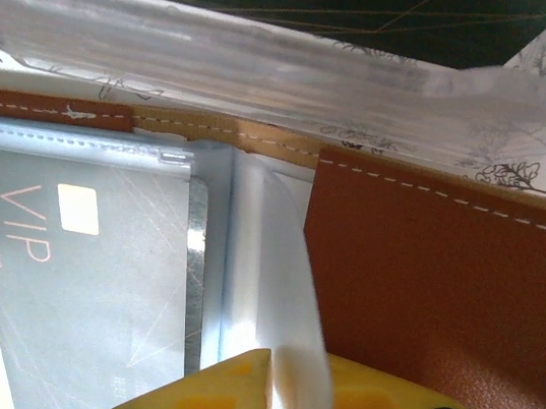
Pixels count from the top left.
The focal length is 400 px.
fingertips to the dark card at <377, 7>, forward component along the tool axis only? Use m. 0.016
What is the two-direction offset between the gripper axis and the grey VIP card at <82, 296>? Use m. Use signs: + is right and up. [-0.050, +0.012]
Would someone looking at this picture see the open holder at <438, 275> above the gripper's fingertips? yes
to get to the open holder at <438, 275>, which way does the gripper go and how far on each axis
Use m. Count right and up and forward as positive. [+0.034, +0.023, +0.002]
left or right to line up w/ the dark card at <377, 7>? right
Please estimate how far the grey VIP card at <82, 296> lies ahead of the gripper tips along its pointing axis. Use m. 0.011
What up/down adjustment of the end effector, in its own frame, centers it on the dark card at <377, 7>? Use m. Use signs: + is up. +0.076
